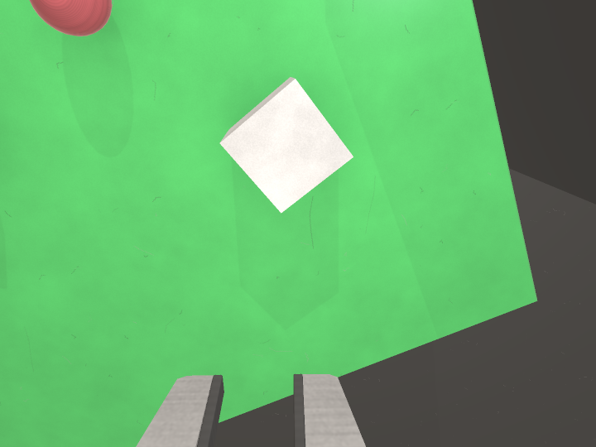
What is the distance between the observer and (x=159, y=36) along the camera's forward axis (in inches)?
9.88

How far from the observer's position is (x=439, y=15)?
0.845ft

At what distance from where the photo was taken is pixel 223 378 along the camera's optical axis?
1.182 ft

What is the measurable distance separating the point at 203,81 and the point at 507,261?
288 mm

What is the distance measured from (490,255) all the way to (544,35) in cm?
27.3

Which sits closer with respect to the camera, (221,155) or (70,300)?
(221,155)

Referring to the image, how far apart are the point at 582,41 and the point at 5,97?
49.8 centimetres

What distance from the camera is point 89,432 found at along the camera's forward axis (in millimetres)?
374

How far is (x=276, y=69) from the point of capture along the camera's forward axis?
10.37 inches

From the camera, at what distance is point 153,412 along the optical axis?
37.0 cm

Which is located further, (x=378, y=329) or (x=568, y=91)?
(x=568, y=91)

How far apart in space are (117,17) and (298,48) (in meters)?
0.12

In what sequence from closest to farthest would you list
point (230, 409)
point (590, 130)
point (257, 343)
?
point (257, 343), point (230, 409), point (590, 130)

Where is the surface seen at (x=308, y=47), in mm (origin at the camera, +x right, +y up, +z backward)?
(7, 119, -260)

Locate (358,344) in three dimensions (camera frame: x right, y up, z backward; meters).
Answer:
(0.056, -0.112, -0.356)

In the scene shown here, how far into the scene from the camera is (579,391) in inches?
58.39

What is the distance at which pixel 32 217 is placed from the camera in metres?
0.29
